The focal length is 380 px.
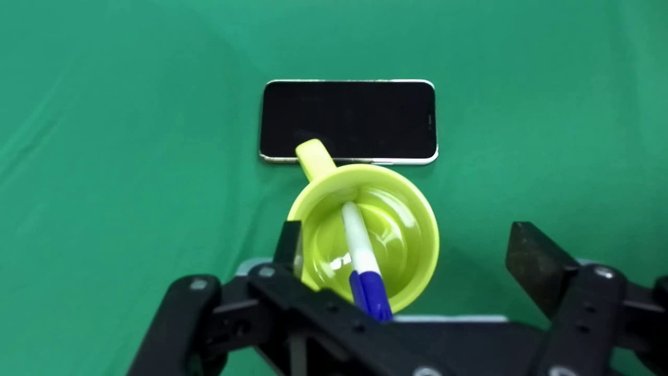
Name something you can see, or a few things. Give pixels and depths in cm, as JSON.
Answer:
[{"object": "marker", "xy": [359, 245], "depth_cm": 23.1}, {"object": "dark phone", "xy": [349, 119], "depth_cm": 32.1}]

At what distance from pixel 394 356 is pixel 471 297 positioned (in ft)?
0.783

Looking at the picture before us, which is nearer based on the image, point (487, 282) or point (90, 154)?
point (487, 282)

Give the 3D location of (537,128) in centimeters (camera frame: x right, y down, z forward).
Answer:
(16.8, -5.1, 32.0)

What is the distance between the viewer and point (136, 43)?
356 millimetres

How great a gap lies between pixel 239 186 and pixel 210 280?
214mm

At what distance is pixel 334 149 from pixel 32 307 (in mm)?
268

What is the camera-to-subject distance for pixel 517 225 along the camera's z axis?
0.154m

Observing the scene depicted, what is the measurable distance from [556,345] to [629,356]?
10.72 inches

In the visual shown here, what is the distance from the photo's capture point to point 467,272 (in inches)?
11.53

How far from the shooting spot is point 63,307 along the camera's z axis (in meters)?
0.299

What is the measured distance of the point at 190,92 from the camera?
34.0 centimetres

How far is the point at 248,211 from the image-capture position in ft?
1.021

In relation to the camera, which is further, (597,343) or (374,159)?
(374,159)

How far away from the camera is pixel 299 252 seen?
13.8 centimetres

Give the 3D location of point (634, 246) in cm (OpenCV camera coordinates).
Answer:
(22.9, 4.3, 29.3)

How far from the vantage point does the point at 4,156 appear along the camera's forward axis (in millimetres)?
332

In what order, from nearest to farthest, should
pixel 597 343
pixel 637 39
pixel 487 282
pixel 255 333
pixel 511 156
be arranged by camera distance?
pixel 597 343 < pixel 255 333 < pixel 487 282 < pixel 511 156 < pixel 637 39
